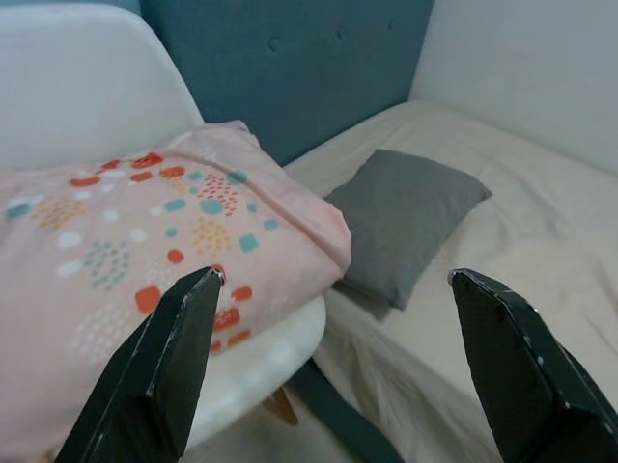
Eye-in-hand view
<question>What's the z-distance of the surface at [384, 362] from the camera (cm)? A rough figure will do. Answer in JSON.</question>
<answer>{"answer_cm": 62}</answer>
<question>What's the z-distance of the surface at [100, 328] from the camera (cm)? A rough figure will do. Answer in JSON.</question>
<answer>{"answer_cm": 44}</answer>
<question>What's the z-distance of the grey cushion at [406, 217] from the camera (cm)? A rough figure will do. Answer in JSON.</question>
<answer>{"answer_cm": 70}</answer>
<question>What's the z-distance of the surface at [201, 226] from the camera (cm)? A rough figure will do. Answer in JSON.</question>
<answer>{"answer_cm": 52}</answer>
